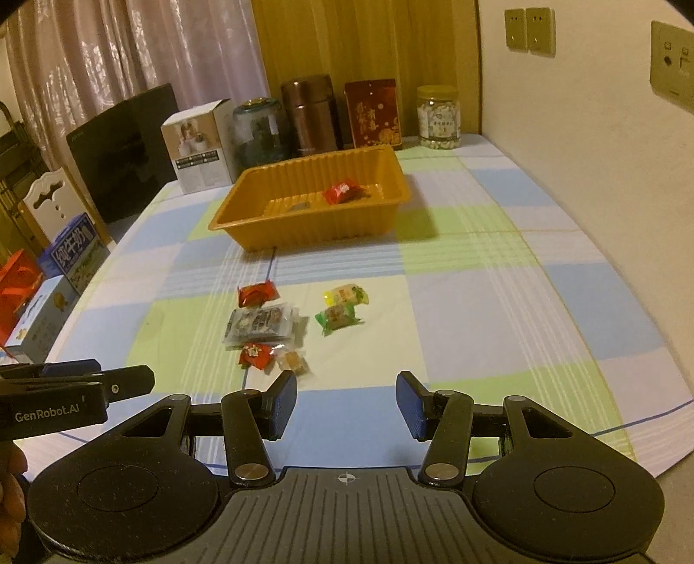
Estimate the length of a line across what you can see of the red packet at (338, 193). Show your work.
Real size ~ 5.8 cm
Opposite edges: (326, 200), (358, 184)
Apparent size = sqrt((358 - 326)**2 + (200 - 184)**2) = 36 px
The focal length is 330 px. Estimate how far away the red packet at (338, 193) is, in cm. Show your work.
Depth = focal length * real size / apparent size = 330 * 5.8 / 36 = 53.2 cm
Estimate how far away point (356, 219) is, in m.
0.408
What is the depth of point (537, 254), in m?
0.366
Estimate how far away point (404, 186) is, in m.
0.397
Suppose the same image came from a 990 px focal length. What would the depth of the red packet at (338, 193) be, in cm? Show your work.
Depth = focal length * real size / apparent size = 990 * 5.8 / 36 = 159.5 cm
